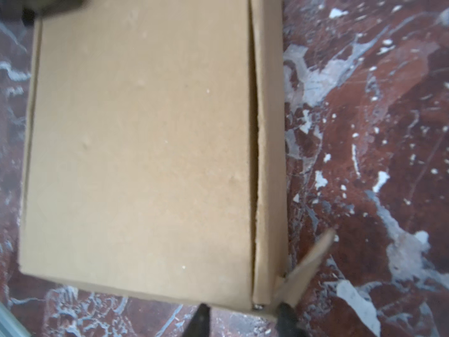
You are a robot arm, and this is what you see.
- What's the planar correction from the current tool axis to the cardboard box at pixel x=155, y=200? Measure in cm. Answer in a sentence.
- Shift 4.2 cm to the left and 3.9 cm up.
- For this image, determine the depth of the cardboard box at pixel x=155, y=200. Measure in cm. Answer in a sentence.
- I'd estimate 10.1 cm.
